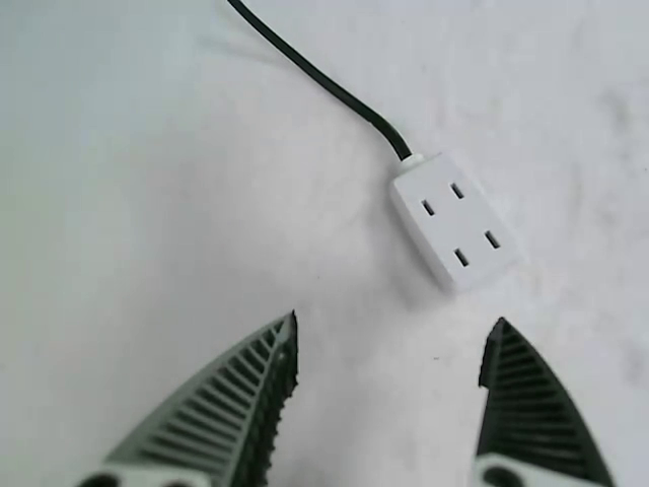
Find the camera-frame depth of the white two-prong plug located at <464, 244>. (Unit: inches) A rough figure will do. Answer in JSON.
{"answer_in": 6}

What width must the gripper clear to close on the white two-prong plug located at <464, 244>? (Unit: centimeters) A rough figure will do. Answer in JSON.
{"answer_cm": 3}

